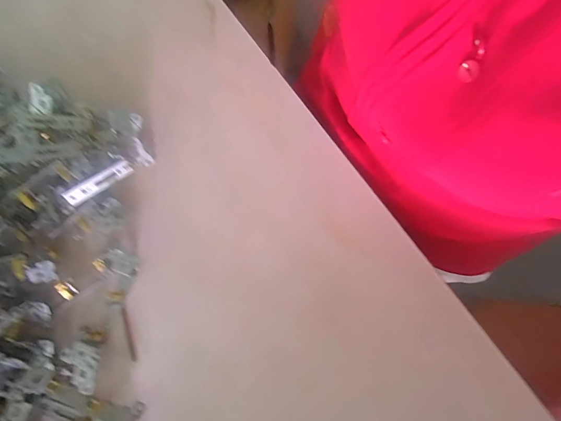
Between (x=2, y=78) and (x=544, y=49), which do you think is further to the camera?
(x=2, y=78)

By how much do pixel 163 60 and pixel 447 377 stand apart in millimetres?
556

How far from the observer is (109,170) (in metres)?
0.32

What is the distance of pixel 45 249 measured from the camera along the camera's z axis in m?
0.32

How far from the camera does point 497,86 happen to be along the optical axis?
7.02 inches

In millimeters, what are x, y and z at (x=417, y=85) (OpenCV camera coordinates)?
(88, -81, 208)

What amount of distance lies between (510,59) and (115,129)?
32.3cm

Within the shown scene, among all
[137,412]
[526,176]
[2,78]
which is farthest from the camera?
[2,78]

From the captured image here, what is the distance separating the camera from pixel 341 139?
359mm

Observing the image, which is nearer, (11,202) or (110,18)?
(11,202)

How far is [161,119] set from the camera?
36.1 cm

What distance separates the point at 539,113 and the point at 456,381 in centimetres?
41.3

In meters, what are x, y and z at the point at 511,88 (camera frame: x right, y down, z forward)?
(0.124, -0.066, 0.173)

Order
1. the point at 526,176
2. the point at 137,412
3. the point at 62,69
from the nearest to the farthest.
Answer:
the point at 526,176 < the point at 137,412 < the point at 62,69

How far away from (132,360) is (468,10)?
376mm

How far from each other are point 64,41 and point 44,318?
458 millimetres

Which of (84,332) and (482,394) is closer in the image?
(84,332)

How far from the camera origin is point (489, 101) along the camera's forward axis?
7.19 inches

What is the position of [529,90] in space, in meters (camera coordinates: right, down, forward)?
(0.130, -0.063, 0.169)

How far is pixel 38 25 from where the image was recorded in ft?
1.62

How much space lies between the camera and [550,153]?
6.88 inches

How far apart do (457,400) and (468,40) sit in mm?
432

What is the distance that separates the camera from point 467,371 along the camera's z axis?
450mm
